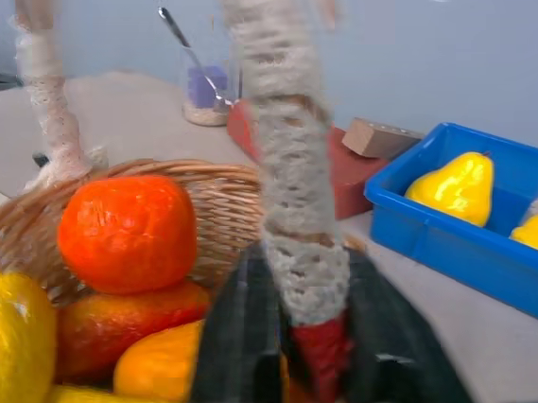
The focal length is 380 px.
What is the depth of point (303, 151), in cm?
6.8
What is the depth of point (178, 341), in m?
0.175
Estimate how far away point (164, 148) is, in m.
0.485
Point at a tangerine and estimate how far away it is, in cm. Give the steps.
Position in the image: (128, 227)
Endpoints: (58, 235), (196, 235)
Apparent size = 196 − 58 = 138 px
Physical size ≈ 6.5 cm
Depth = focal length × physical size / apparent size = 380 × 6.5 / 138 = 17.9 cm
